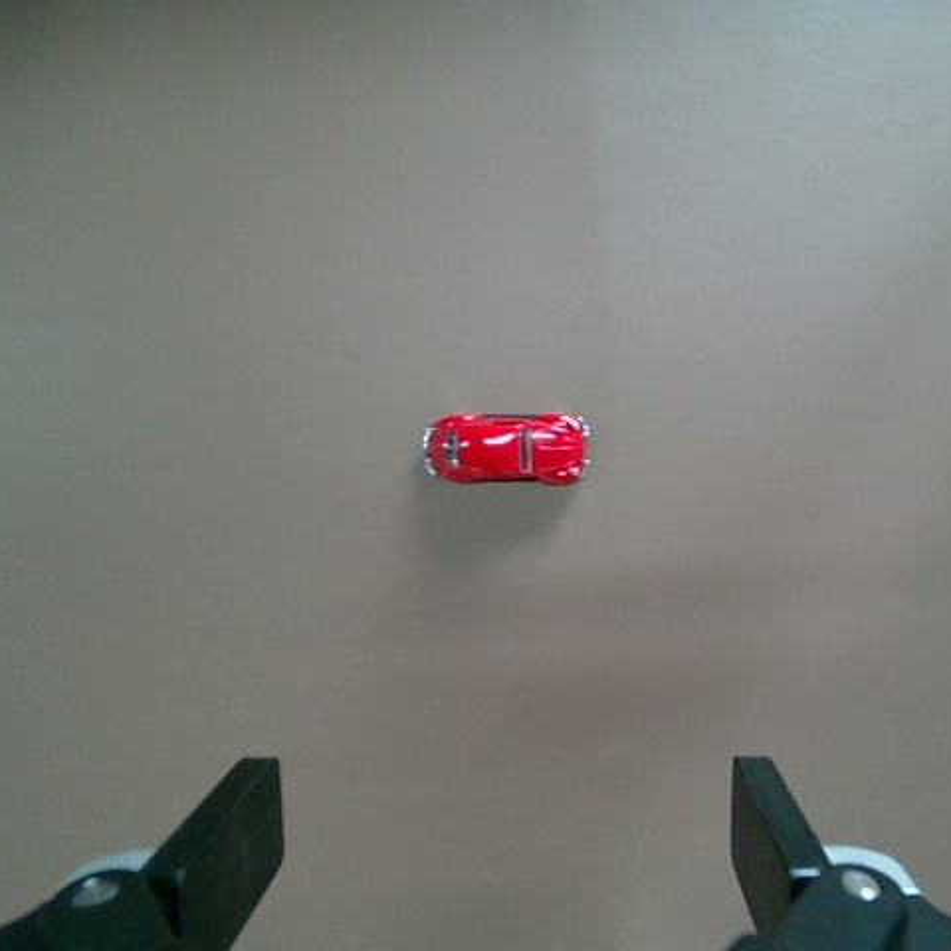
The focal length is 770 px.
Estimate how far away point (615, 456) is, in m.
0.53
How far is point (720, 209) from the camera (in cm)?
50.8
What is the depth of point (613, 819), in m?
0.56
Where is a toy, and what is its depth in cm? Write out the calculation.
Position in the image: (468, 446)
Endpoints: (422, 449), (585, 449)
Apparent span = 585 - 422 = 163 px
Actual span ≈ 11.0 cm
Distance from the camera = focal length · actual span / apparent span = 770 · 11.0 / 163 = 52.0 cm
